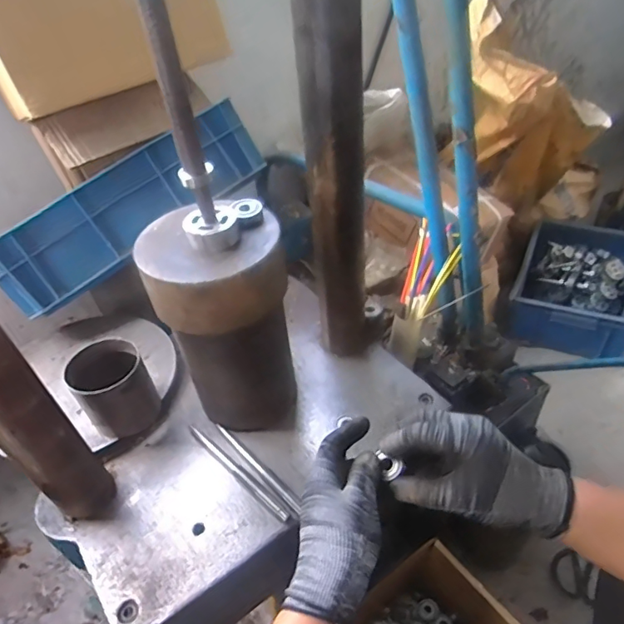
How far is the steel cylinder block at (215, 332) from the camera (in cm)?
58.3
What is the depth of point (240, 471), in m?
0.589
